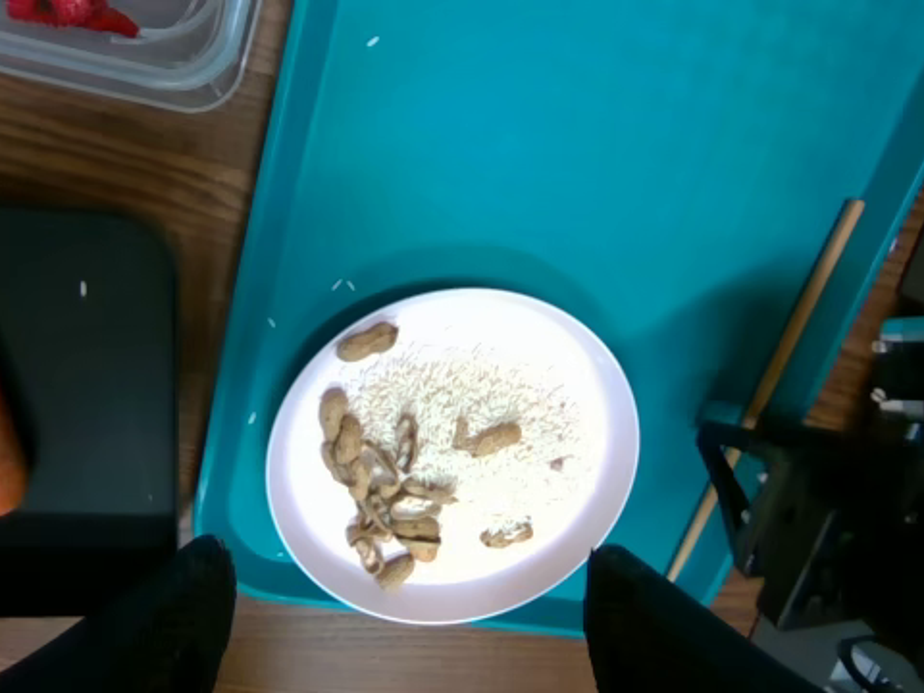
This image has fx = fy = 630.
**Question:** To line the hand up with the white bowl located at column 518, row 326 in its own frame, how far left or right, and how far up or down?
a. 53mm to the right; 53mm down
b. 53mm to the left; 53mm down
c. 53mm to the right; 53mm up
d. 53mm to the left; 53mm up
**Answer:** a

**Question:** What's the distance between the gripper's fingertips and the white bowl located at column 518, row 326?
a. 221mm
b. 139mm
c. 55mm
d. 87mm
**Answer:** a

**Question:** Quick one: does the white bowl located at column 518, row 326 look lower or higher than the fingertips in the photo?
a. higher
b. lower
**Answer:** a

